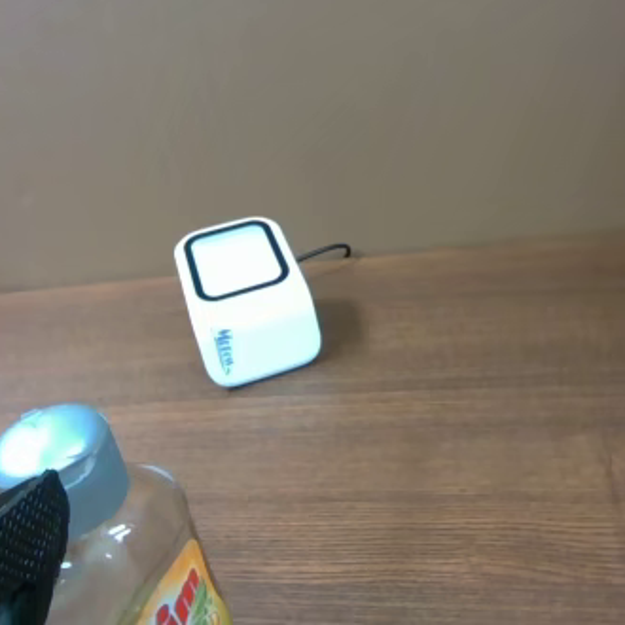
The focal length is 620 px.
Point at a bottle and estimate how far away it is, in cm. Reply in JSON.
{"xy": [135, 578], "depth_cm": 16.9}
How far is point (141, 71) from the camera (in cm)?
57.3
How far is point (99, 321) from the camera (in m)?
0.599
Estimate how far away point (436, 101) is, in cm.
55.6
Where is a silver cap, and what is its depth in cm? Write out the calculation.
Position in the image: (59, 438)
Edges: (10, 428), (122, 499)
Size in the image = √((122 − 10)² + (499 − 428)²) = 133 px
Actual size ≈ 3.5 cm
Depth = focal length × actual size / size in the image = 620 × 3.5 / 133 = 16.3 cm
